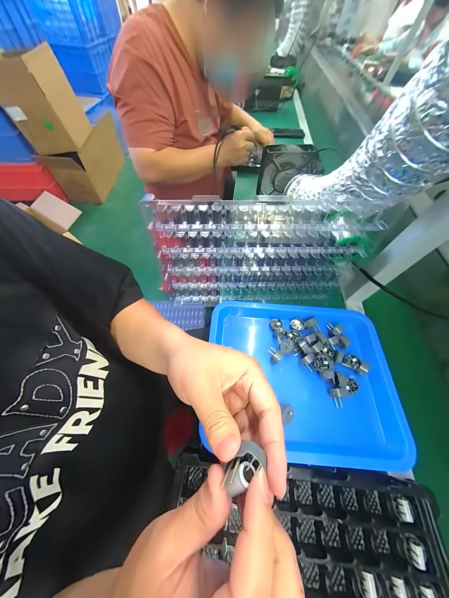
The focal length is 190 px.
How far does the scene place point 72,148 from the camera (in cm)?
139.2

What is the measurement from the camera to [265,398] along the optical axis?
0.158 meters

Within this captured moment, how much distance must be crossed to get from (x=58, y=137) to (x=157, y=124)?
1.440 m

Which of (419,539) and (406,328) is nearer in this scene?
(419,539)

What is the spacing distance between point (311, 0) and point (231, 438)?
2.103m

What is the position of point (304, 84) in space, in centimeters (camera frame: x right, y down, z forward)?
(61.9, -167.0, 147.8)

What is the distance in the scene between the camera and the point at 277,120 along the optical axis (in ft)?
3.720

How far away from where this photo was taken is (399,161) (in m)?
0.235

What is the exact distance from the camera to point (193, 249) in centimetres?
32.2

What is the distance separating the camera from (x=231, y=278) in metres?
0.398

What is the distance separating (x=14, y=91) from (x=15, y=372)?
197.7 centimetres

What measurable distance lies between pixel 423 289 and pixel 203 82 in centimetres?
132.9

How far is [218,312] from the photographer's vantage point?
1.364ft

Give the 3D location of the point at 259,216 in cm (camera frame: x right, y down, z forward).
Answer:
(5.3, -12.5, 28.8)

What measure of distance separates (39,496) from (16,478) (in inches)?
1.17

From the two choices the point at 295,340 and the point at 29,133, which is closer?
the point at 295,340

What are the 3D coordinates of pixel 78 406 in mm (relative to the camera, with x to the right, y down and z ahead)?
(-157, 116, 204)

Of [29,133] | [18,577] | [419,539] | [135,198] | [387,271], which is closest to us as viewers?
[18,577]

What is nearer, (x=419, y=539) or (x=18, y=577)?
(x=18, y=577)

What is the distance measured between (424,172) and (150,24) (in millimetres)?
692

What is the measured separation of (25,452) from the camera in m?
0.178

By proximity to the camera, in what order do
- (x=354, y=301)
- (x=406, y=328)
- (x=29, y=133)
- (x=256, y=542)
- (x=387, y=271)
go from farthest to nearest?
1. (x=29, y=133)
2. (x=406, y=328)
3. (x=354, y=301)
4. (x=387, y=271)
5. (x=256, y=542)

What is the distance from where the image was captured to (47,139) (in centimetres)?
132.2
